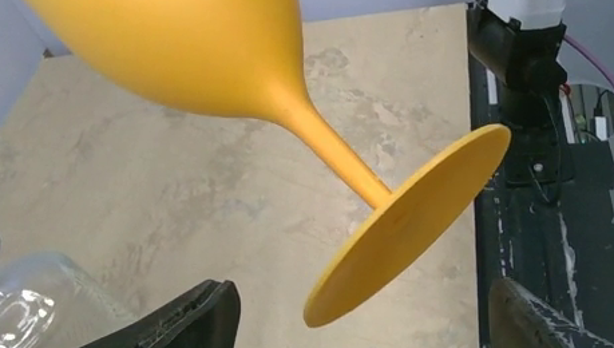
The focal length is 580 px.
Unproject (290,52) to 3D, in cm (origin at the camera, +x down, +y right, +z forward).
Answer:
(-3.4, -0.4, 16.8)

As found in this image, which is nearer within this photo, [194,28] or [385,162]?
[194,28]

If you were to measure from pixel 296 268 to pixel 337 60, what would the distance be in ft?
1.09

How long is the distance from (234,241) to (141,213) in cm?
14.1

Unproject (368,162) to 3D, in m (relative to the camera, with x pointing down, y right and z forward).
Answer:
(-0.013, 0.073, 0.663)

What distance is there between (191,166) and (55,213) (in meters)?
0.18

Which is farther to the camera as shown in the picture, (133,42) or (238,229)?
(238,229)

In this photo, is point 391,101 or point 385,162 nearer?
point 385,162

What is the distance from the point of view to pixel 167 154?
77.5cm

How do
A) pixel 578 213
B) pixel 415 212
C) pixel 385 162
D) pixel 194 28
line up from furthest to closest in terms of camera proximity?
pixel 385 162 > pixel 578 213 > pixel 194 28 > pixel 415 212

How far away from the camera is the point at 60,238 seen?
2.393ft

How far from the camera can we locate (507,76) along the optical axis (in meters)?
0.53

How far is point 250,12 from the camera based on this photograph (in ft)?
0.54

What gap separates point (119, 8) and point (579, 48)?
0.62 meters

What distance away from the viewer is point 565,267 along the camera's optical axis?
0.49 meters

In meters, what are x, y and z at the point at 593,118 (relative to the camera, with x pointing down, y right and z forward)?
(-0.061, 0.310, 0.587)

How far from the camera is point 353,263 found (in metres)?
0.13

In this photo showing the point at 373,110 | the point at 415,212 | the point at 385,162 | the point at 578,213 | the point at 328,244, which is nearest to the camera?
the point at 415,212

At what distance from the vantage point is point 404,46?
0.78 meters

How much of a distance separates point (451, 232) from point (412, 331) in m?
0.11

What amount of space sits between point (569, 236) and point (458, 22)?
386 mm

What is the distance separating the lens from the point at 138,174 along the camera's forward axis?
2.511 ft

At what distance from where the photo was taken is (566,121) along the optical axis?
0.60 metres
